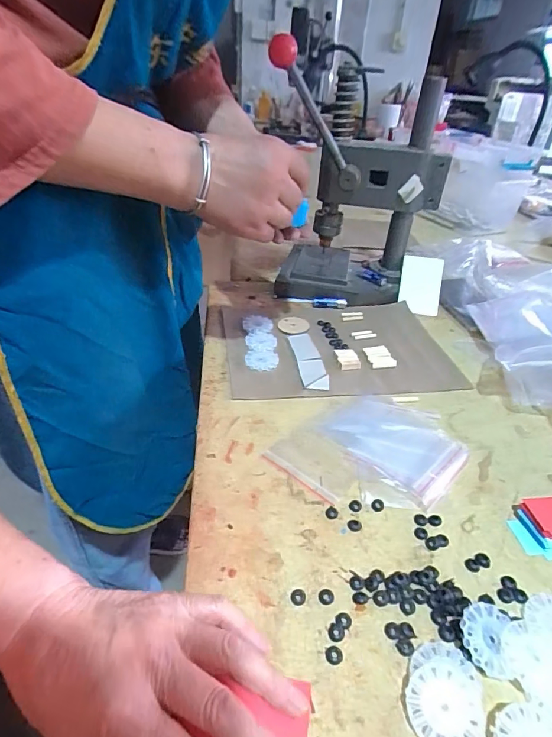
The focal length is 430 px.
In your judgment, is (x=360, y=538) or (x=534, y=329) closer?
(x=360, y=538)

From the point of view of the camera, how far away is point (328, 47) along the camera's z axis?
2.275m

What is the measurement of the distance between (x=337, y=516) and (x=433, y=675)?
0.392 ft

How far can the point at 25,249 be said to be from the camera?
0.347 metres

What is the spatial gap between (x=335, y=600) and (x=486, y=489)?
179mm

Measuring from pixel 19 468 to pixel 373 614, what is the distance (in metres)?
0.461

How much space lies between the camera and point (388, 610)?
0.284 meters

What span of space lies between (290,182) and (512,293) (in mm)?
417

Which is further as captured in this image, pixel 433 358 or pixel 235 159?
pixel 433 358

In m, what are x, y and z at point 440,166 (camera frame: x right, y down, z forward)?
(0.231, -0.283, 0.597)

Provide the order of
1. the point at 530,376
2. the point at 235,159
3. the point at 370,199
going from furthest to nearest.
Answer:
1. the point at 370,199
2. the point at 530,376
3. the point at 235,159

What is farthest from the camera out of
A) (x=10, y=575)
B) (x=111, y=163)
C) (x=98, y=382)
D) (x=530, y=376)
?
(x=530, y=376)

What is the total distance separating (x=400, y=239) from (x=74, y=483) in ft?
1.842

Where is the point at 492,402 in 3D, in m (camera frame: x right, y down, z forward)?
(0.246, 0.039, 0.485)

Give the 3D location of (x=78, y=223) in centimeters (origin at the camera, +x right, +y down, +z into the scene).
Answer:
(-16.6, -12.2, 35.9)

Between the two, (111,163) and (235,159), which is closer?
(111,163)

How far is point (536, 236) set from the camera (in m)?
1.004

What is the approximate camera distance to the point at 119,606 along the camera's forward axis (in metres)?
0.247

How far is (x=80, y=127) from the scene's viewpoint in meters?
0.291

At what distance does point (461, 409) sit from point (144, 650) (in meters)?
0.383

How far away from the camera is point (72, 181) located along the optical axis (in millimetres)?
325

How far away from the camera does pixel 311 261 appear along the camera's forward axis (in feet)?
2.368

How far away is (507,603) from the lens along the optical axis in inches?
11.56
